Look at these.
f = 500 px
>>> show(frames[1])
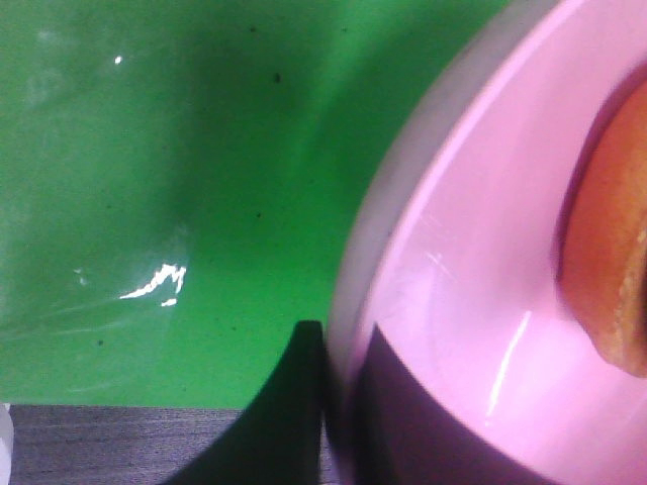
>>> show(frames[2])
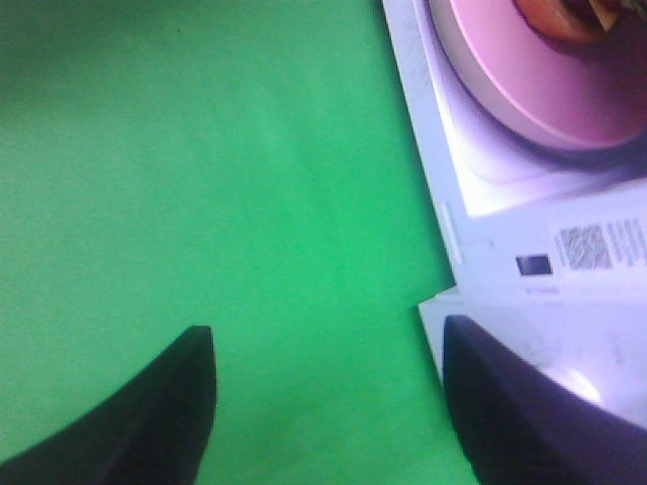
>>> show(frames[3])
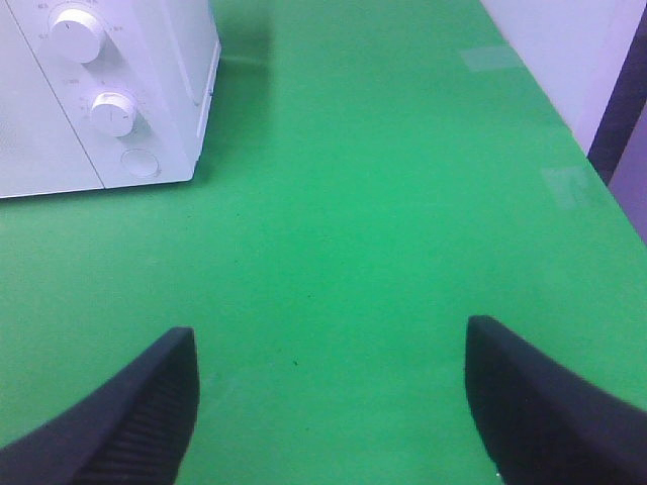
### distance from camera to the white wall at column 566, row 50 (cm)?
59

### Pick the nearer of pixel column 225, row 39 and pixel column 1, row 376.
pixel column 1, row 376

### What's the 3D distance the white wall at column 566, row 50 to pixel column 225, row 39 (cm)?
47

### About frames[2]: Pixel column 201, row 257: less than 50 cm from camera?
Yes.

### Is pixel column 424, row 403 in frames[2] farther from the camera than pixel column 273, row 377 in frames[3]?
No.

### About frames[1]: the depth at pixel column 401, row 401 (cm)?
8

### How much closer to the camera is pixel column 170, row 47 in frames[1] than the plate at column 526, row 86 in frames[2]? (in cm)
16

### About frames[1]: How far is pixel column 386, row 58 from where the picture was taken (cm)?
18

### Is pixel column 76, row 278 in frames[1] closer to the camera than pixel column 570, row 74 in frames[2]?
Yes.

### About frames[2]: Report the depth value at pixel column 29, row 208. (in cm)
24

